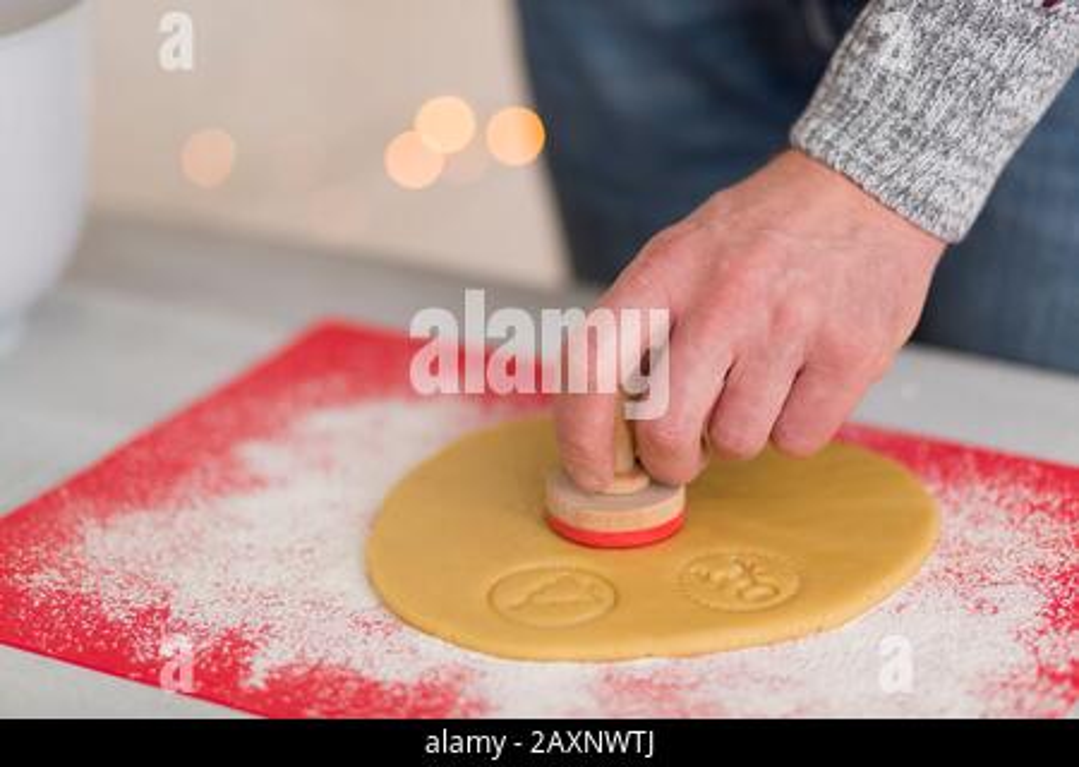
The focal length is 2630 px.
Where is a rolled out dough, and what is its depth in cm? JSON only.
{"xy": [650, 593], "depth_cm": 122.4}
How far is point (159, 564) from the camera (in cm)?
126.9
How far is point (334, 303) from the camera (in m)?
1.611
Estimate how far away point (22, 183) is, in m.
1.411
